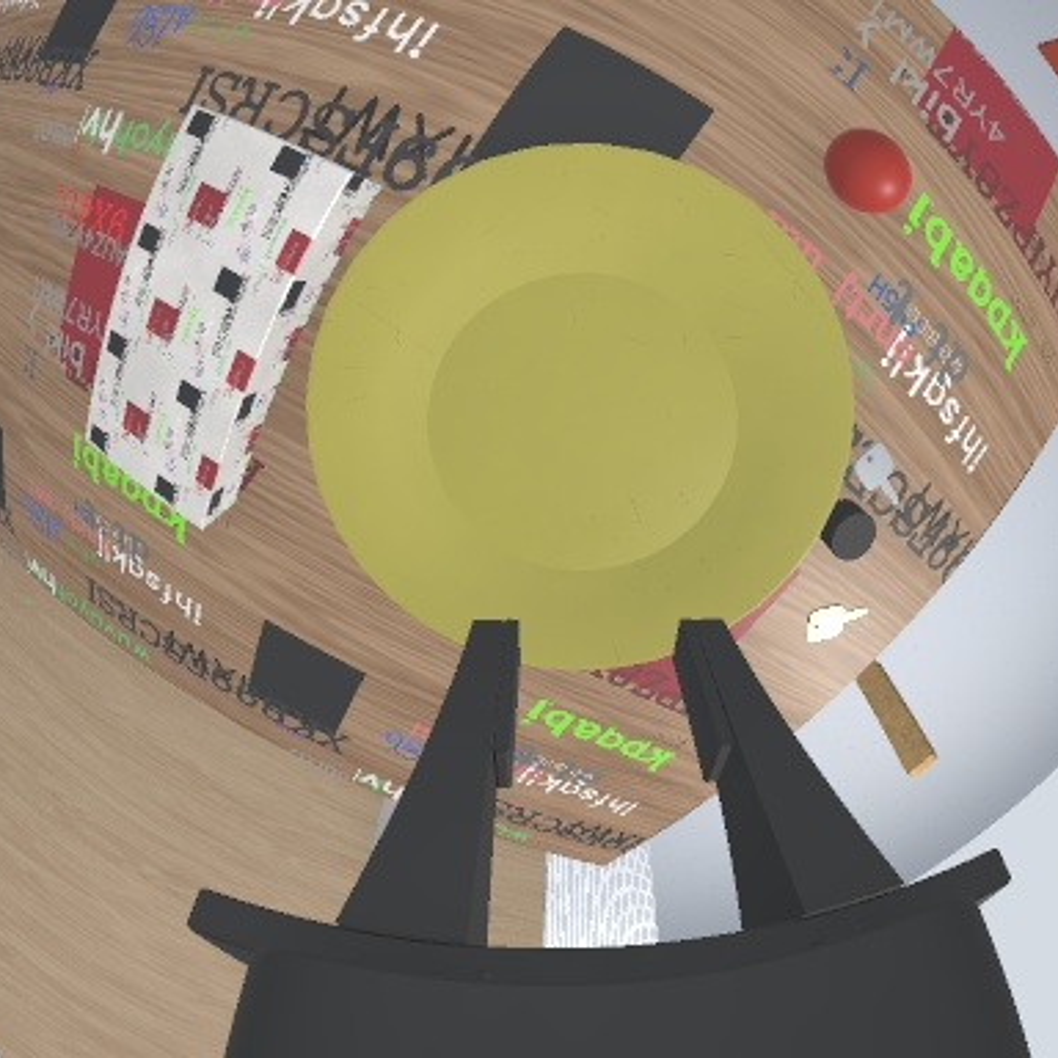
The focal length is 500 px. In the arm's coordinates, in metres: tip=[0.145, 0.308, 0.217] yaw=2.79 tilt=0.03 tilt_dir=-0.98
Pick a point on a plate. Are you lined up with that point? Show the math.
Plate: pixel (579, 403)
Where the gripper would land: (576, 420)
Error right in the image ~ 0.001 m
Error up in the image ~ 0.008 m
Image right, in the arm's axes = (cos(yaw), sin(yaw)) = (cos(2.79), sin(2.79)) = (-0.939, 0.344)
Image up, in the arm's axes = (-sin(yaw), cos(yaw)) = (-0.344, -0.939)
Move = error right * image right + error up * image up = 0.001 * (-0.939, 0.344) + 0.008 * (-0.344, -0.939) = (-0.004, -0.007) m
Goal = tip + move = (0.145, 0.308) + (-0.004, -0.007) = (0.141, 0.301) m
Distance to move = sqrt((-0.004)**2 + (-0.007)**2) = 0.008 m
Lined up (within 0.02 m)? 0.008 < 0.02, so yes
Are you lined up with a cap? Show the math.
Cap: pixel (849, 530)
Where the gripper would land: (576, 420)
Error right in the image ~ 0.152 m
Error up in the image ~ -0.050 m
Image right, in the arm's axes = (cos(yaw), sin(yaw)) = (cos(2.79), sin(2.79)) = (-0.939, 0.344)
Image up, in the arm's axes = (-sin(yaw), cos(yaw)) = (-0.344, -0.939)
Move = error right * image right + error up * image up = 0.152 * (-0.939, 0.344) + (-0.050) * (-0.344, -0.939) = (-0.126, 0.099) m
Goal = tip + move = (0.145, 0.308) + (-0.126, 0.099) = (0.019, 0.407) m
Distance to move = sqrt((-0.126)**2 + 0.099**2) = 0.160 m
Lined up (within 0.02 m)? 0.160 >= 0.02, so no
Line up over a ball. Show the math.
Ball: pixel (866, 172)
Where the gripper would land: (576, 420)
Error right in the image ~ 0.122 m
Error up in the image ~ 0.130 m
Image right, in the arm's axes = (cos(yaw), sin(yaw)) = (cos(2.79), sin(2.79)) = (-0.939, 0.344)
Image up, in the arm's axes = (-sin(yaw), cos(yaw)) = (-0.344, -0.939)
Move = error right * image right + error up * image up = 0.122 * (-0.939, 0.344) + 0.130 * (-0.344, -0.939) = (-0.159, -0.080) m
Goal = tip + move = (0.145, 0.308) + (-0.159, -0.080) = (-0.014, 0.228) m
Distance to move = sqrt((-0.159)**2 + (-0.080)**2) = 0.178 m
Lined up to begin with (within 0.02 m)? 0.178 >= 0.02, so no
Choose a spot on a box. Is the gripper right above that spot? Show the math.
Box: pixel (216, 307)
Where the gripper would land: (576, 420)
Error right in the image ~ -0.163 m
Error up in the image ~ 0.070 m
Image right, in the arm's axes = (cos(yaw), sin(yaw)) = (cos(2.79), sin(2.79)) = (-0.939, 0.344)
Image up, in the arm's axes = (-sin(yaw), cos(yaw)) = (-0.344, -0.939)
Move = error right * image right + error up * image up = -0.163 * (-0.939, 0.344) + 0.070 * (-0.344, -0.939) = (0.129, -0.122) m
Goal = tip + move = (0.145, 0.308) + (0.129, -0.122) = (0.274, 0.186) m
Distance to move = sqrt(0.129**2 + (-0.122)**2) = 0.178 m
Lined up (within 0.02 m)? 0.178 >= 0.02, so no
